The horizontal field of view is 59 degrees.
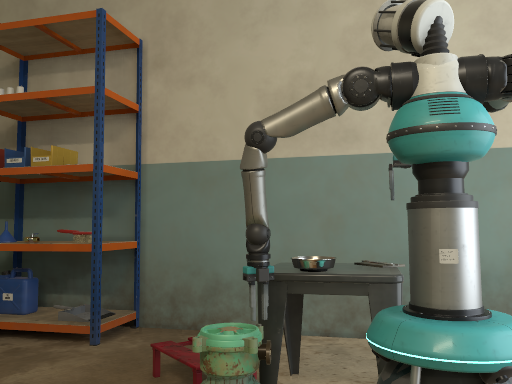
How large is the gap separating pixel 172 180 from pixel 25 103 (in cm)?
100.4

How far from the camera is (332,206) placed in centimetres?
253.4

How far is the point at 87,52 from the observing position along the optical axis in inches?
117.89

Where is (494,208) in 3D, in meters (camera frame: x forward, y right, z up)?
(2.331, 1.225, -0.085)

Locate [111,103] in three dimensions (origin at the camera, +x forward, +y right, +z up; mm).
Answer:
(2772, -882, 540)

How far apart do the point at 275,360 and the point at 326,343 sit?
1.06 meters

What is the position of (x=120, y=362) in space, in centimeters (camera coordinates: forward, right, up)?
(204.5, -61.0, -76.8)

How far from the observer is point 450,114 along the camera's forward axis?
99.5 cm

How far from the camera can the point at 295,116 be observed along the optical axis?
3.869ft

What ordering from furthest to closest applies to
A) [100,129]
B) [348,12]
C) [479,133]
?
[348,12]
[100,129]
[479,133]

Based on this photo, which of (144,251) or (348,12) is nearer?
(348,12)

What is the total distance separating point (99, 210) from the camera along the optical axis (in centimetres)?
239.3

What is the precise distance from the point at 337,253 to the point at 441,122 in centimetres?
159.4

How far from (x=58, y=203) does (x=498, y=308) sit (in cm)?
265.7

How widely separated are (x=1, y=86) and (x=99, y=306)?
5.945 ft

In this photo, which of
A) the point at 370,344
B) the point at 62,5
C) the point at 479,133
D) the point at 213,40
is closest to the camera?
the point at 479,133

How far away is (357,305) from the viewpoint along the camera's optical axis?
2.46 m

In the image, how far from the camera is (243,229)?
8.694ft

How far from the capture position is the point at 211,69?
277.3 cm

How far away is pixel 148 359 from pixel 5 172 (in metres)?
1.35

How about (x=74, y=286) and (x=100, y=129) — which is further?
(x=74, y=286)

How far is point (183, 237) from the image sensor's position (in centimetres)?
273.8

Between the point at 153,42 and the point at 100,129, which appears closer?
the point at 100,129
